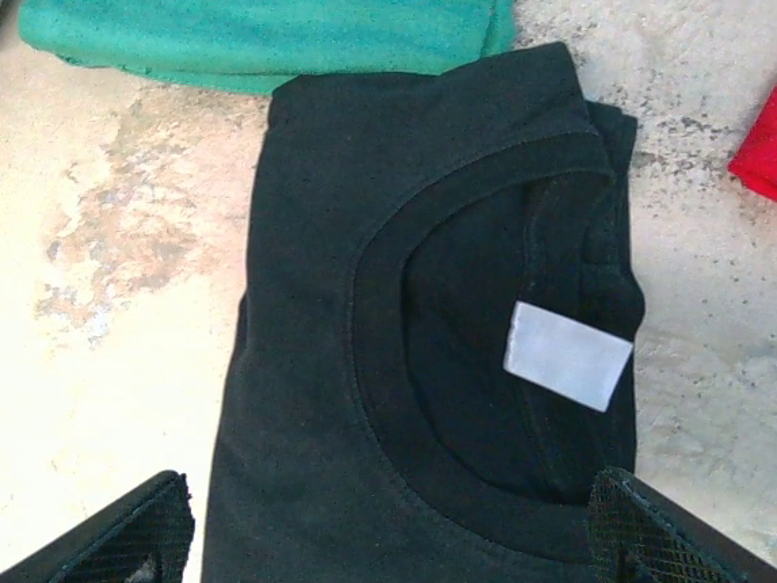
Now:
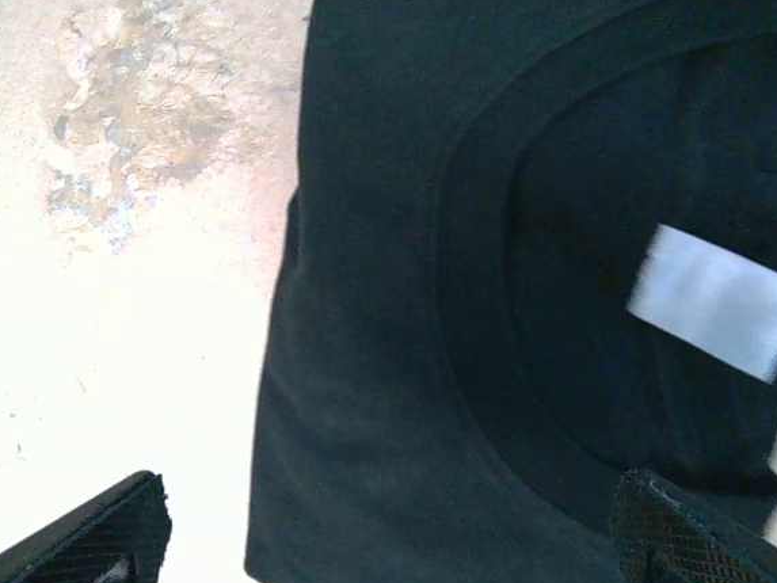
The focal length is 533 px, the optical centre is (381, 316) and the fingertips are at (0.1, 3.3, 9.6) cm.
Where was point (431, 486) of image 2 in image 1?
[354, 514]
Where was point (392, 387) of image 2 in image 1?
[321, 436]
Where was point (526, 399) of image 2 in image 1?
[426, 438]
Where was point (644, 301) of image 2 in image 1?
[513, 360]
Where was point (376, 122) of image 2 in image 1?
[304, 236]
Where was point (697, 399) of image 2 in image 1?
[562, 434]
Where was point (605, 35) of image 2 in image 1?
[465, 175]
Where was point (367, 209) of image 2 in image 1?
[299, 299]
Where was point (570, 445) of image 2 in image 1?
[464, 474]
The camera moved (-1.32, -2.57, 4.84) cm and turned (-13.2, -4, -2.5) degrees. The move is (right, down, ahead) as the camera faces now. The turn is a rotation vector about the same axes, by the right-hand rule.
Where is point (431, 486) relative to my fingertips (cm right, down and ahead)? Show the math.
Match in image 1: (354, 514)
Lens distortion: small
Without the rotation = (354, 514) rotated by (13.2, 4, 2.5) degrees = (386, 382)
Parallax in y = 382 − 486 = -104 px
Pixels from centre = 382 − 316 = 66 px
Depth = (focal length × move down − pixels from centre × move ahead) ÷ parallax = (533 × (-2.57) − 66 × 4.84) ÷ (-104) = (-1369.81 − 319.44) ÷ (-104) = -1689.25 ÷ (-104) = 16.2 cm
Right of the camera = (x − centre x) × depth ÷ focal length = (431 − 381) × 16.2 ÷ 533 = 1.5 cm
Down from the camera = (y − centre y) × depth ÷ focal length = (486 − 316) × 16.2 ÷ 533 = 5.2 cm
From the fingertips = (right, down, depth) − fingertips = (1.5, 5.2, 16.2) − (0.1, 3.3, 9.6) = (1.4, 1.9, 6.6) cm
Between the fingers? no
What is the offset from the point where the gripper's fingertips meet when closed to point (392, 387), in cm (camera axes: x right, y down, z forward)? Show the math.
Match in image 1: (321, 436)
Lens distortion: small
Without the rotation = (321, 436) rotated by (13.2, 4, 2.5) degrees = (357, 309)
Parallax in y = 309 − 387 = -78 px
Pixels from centre = 309 − 316 = -7 px
Depth = (focal length × move down − pixels from centre × move ahead) ÷ parallax = (533 × (-2.57) − (-7) × 4.84) ÷ (-78) = (-1369.81 − (-33.88)) ÷ (-78) = -1335.93 ÷ (-78) = 17.1 cm
Right of the camera = (x − centre x) × depth ÷ focal length = (392 − 381) × 17.1 ÷ 533 = 0.4 cm
Down from the camera = (y − centre y) × depth ÷ focal length = (387 − 316) × 17.1 ÷ 533 = 2.3 cm
From the fingertips = (right, down, depth) − fingertips = (0.4, 2.3, 17.1) − (0.1, 3.3, 9.6) = (0.3, -1.0, 7.5) cm
Between the fingers? no
